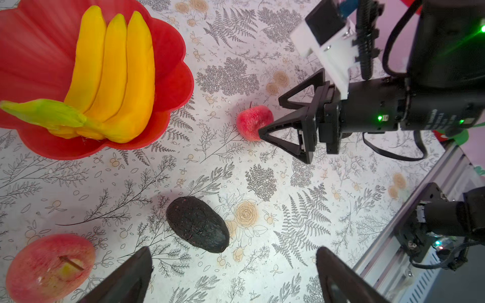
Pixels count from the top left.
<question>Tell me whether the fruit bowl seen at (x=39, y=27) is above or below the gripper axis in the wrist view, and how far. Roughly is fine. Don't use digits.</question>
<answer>up by fourteen centimetres</answer>
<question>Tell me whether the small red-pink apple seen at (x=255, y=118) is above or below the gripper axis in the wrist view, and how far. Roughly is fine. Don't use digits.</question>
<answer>up by two centimetres</answer>
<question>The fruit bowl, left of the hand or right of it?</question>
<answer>left</answer>
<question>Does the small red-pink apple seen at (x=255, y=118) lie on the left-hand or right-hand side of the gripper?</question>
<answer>right</answer>
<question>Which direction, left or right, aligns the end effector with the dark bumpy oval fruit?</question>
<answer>left</answer>
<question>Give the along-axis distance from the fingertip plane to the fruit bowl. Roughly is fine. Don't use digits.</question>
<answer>twenty-three centimetres</answer>
